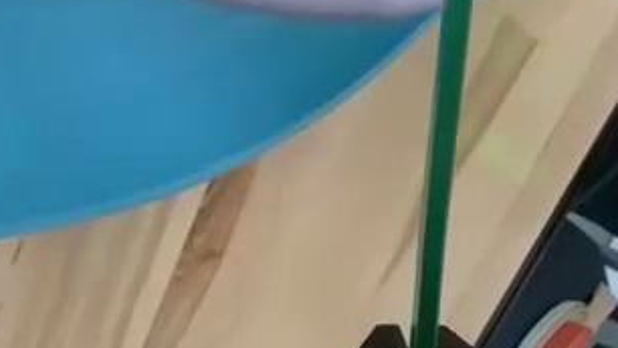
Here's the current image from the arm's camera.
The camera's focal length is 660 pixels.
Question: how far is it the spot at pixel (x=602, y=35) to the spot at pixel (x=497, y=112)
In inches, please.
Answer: 2.8 in

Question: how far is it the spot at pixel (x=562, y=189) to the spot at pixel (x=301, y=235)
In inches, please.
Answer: 7.1 in

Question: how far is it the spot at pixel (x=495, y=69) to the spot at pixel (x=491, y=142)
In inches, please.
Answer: 1.4 in

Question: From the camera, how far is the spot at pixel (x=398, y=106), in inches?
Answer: 8.6 in

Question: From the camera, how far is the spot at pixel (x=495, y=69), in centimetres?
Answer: 24.6 cm

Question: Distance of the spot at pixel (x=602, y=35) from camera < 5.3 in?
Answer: No

